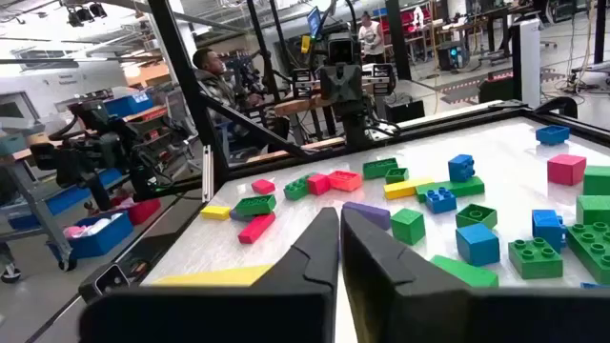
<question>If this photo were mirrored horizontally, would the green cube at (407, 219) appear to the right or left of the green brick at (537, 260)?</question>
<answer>Right</answer>
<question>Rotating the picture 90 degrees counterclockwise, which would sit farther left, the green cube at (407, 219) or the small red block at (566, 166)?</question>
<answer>The small red block</answer>
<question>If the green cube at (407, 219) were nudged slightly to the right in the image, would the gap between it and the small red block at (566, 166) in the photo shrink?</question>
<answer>Yes</answer>
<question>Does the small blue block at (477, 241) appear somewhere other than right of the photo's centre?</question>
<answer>No</answer>
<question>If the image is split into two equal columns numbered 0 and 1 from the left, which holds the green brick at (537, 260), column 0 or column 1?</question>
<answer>Column 1</answer>
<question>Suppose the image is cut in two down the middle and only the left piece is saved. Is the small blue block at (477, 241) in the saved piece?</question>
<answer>No</answer>
